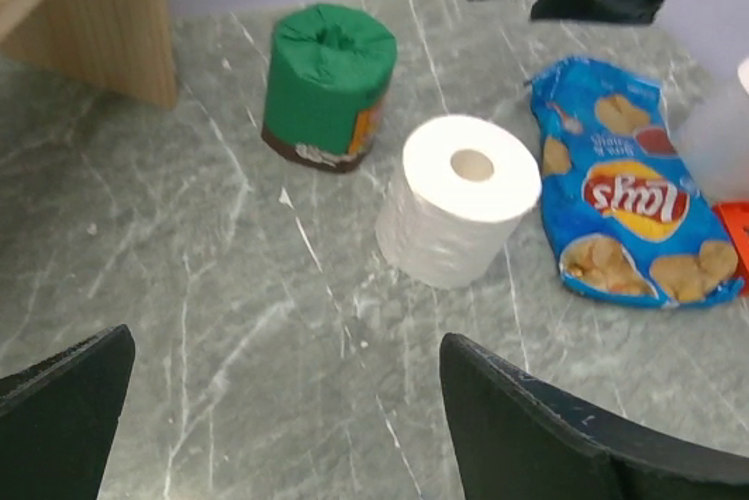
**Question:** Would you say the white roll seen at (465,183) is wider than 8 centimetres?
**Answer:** Yes

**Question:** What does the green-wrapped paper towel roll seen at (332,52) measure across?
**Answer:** 10.2 centimetres

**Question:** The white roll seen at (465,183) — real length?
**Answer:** 14.4 centimetres

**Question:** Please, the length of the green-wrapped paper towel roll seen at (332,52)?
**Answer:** 14.5 centimetres

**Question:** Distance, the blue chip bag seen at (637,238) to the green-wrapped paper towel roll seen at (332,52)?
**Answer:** 33.1 centimetres

